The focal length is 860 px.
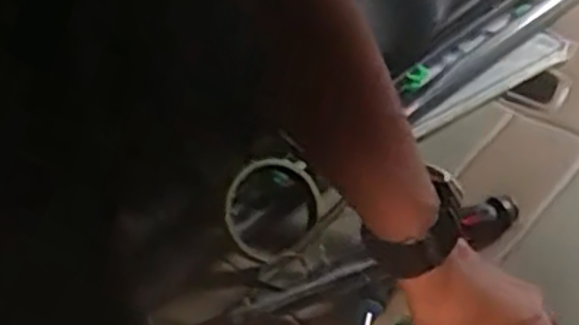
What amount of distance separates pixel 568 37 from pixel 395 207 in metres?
0.531

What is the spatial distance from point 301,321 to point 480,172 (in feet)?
0.871

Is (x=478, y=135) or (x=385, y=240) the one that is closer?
(x=385, y=240)

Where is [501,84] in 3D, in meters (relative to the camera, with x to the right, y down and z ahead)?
(0.214, -0.078, 0.878)

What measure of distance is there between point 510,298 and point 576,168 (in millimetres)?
294

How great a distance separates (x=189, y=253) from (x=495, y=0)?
48.3cm

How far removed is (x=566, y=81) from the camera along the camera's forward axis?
2.850 feet

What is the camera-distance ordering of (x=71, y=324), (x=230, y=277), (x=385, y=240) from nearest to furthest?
(x=71, y=324) < (x=385, y=240) < (x=230, y=277)

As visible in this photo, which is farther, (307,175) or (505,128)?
(505,128)

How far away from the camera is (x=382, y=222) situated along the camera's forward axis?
0.484 metres

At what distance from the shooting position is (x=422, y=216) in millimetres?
477

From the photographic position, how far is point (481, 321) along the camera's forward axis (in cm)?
51.8

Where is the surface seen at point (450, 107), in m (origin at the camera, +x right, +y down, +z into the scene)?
(0.159, -0.054, 0.855)

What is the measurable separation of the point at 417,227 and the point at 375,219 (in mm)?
24

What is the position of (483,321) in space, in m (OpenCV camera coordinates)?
(0.117, 0.096, 0.518)

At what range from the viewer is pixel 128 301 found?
423 mm

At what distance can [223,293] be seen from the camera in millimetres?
691

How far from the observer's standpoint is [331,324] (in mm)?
664

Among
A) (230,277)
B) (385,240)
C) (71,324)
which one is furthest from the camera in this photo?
(230,277)

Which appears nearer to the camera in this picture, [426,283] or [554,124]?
[426,283]

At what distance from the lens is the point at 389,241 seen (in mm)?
495

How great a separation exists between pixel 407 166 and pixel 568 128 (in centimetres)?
41.0
